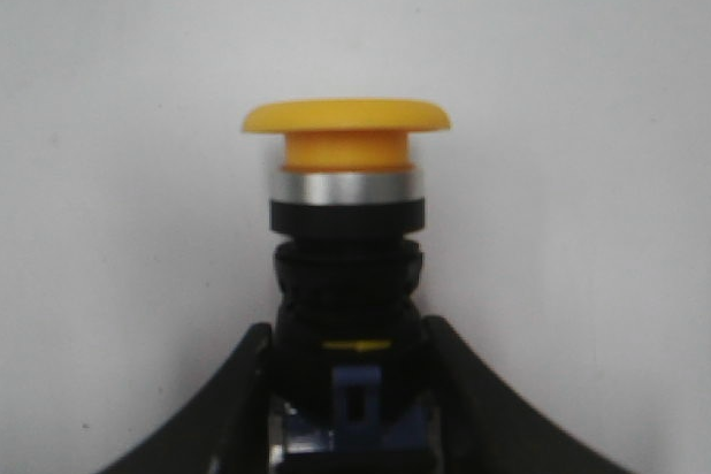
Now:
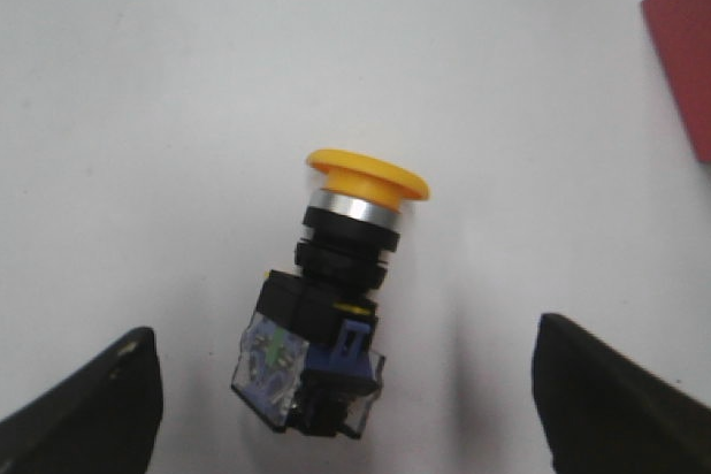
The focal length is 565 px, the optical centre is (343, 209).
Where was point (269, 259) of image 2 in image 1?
hidden
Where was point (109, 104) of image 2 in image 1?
[81, 47]
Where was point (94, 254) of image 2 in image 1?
[65, 251]
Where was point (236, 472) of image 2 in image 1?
out of view
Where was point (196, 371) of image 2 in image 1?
hidden
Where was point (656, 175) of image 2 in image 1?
out of view
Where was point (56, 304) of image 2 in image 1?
[17, 317]
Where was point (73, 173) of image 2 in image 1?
[34, 142]
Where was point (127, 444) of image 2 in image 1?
on the gripper
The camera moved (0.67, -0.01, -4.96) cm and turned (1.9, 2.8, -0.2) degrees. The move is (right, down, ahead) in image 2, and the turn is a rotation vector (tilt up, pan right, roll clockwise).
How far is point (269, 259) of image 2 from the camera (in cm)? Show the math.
Same point in image 1: hidden, so can't triangulate
Depth ≈ 18.9 cm
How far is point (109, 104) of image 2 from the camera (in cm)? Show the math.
Same point in image 1: (81, 47)
Lens distortion: small
Corrected for the turn = (81, 47) rotated by (-1.9, -2.8, 0.2) degrees = (50, 62)
Disparity in x = 50 - 109 = -59 px
Pixels from centre = 50 - 343 = -293 px
Depth = (focal length * move right - pixels from centre * move ahead) / disparity = (565 * 0.67 - (-293) * (-4.96)) / (-59) = (378.55 - 1453.28) / (-59) = -1074.73 / (-59) = 18.2 cm
